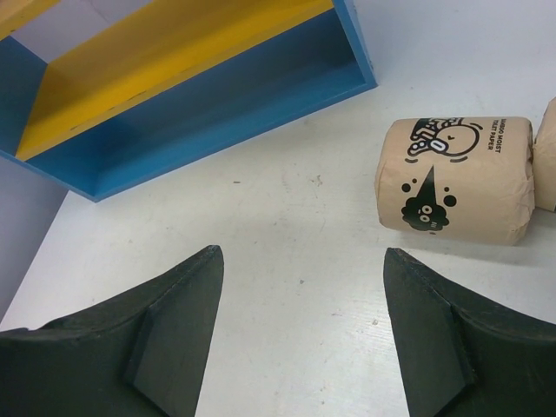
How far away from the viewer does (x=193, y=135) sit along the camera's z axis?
60.9cm

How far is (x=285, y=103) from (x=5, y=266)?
0.568 metres

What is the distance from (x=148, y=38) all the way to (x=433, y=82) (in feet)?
1.256

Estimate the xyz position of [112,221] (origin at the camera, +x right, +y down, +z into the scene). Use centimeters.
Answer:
(-26.7, 2.0, 63.4)

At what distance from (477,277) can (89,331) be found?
1.119 feet

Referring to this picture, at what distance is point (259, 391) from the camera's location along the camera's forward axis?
1.269ft

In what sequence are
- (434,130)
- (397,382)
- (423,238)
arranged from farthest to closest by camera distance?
(423,238) → (397,382) → (434,130)

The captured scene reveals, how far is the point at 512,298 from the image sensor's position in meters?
0.309

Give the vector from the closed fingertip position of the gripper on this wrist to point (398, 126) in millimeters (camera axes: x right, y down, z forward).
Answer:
(97, -91, 178)

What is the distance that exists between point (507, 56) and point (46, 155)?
0.659 meters

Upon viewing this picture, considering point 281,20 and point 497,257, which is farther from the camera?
point 281,20

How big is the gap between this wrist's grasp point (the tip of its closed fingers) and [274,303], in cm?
28.7

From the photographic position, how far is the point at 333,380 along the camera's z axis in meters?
0.356

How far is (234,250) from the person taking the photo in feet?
1.587

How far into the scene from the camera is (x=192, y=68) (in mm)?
449

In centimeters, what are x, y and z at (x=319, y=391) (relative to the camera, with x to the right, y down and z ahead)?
(4.0, 17.5, 35.7)

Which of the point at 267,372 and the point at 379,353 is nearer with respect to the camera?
the point at 379,353

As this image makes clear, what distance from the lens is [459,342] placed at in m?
0.074

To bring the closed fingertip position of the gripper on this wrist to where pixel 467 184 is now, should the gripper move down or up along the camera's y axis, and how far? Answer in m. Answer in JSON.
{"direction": "up", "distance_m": 0.036}

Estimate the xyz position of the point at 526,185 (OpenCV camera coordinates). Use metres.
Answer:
(0.181, -0.017, 0.259)

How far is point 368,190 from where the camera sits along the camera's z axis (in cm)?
42.6

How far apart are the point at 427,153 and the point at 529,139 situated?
0.249 ft

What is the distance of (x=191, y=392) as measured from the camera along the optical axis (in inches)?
4.47

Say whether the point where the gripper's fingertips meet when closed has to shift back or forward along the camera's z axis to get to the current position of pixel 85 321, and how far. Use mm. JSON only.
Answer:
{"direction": "back", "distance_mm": 71}

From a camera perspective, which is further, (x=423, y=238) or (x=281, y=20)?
(x=281, y=20)

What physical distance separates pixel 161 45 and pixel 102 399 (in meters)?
0.514

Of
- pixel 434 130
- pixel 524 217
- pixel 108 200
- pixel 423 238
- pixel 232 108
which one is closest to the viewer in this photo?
pixel 524 217
